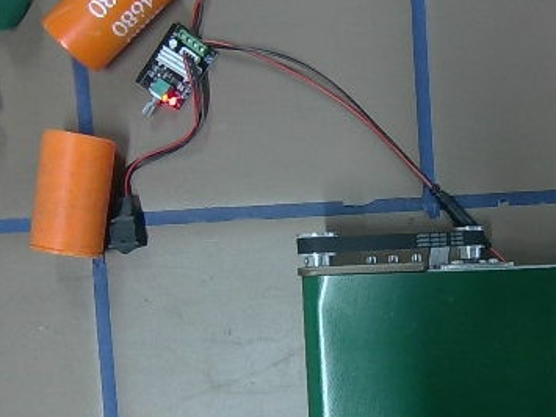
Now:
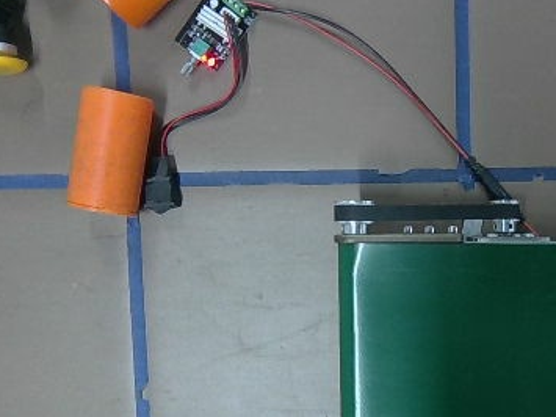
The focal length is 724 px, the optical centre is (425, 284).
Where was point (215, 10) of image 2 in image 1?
[174, 50]
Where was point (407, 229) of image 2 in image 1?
[371, 259]
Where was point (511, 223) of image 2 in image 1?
[476, 249]
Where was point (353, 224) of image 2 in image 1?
[316, 257]
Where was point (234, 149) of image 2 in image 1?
[198, 186]
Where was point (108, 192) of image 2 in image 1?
[71, 233]
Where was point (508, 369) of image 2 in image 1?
[477, 396]
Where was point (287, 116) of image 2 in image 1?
[250, 152]
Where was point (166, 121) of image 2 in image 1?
[129, 161]
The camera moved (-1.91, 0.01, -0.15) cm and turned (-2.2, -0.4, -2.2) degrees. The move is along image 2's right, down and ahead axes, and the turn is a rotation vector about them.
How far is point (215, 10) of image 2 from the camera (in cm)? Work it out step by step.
In image 1: (174, 50)
Lens distortion: small
Without the rotation = (174, 50) rotated by (2.2, 0.4, 2.2) degrees = (186, 10)
Shift in x = 186 - 215 = -29 px
Pixels from centre = 186 - 425 = -239 px
Depth = (focal length · move right - pixels from centre · move ahead) / shift = (724 · (-1.91) - (-239) · (-0.15)) / (-29) = (-1382.84 - 35.85) / (-29) = -1418.69 / (-29) = 48.9 cm
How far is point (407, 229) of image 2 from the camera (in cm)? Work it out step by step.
In image 1: (371, 259)
Lens distortion: small
Without the rotation = (371, 259) rotated by (2.2, 0.4, 2.2) degrees = (378, 229)
Shift in x = 378 - 407 = -29 px
Pixels from centre = 378 - 425 = -47 px
Depth = (focal length · move right - pixels from centre · move ahead) / shift = (724 · (-1.91) - (-47) · (-0.15)) / (-29) = (-1382.84 - 7.05) / (-29) = -1389.89 / (-29) = 47.9 cm
